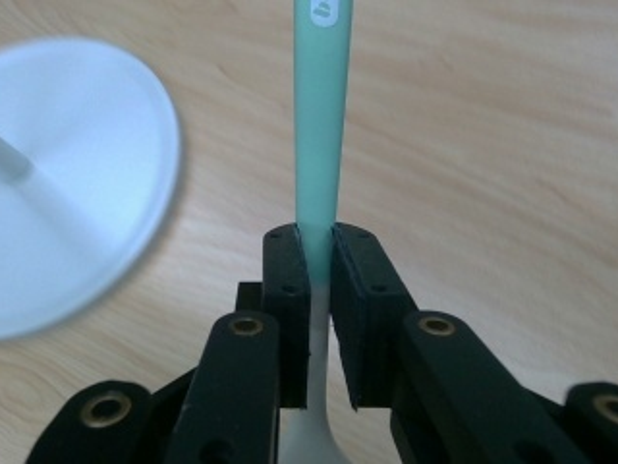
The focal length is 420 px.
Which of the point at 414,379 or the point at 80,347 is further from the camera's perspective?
the point at 80,347

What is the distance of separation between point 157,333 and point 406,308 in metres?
0.17

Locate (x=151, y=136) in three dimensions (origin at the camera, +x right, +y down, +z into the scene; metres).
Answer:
(-0.096, -0.058, 0.248)

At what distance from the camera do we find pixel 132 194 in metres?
0.24

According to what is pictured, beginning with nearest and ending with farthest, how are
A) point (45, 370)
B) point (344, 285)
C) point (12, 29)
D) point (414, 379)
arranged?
point (414, 379) < point (344, 285) < point (45, 370) < point (12, 29)

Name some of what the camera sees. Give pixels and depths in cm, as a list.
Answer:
- teal-handled utensil (321, 116): 8.6 cm

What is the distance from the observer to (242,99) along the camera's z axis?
264 millimetres

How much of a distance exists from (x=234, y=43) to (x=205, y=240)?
14.1 centimetres

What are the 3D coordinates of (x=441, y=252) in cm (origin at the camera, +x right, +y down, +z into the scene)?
(6.8, 1.1, 22.3)

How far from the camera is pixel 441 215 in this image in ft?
0.75

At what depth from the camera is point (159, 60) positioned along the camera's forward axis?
0.28 m

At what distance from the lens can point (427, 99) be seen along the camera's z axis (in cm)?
25.6

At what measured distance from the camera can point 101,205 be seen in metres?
0.23

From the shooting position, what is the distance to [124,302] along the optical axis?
0.727 feet

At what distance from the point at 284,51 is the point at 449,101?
0.358 ft

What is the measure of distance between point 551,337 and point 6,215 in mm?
301

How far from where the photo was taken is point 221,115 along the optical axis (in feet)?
0.86

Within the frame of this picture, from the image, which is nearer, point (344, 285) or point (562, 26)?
point (344, 285)
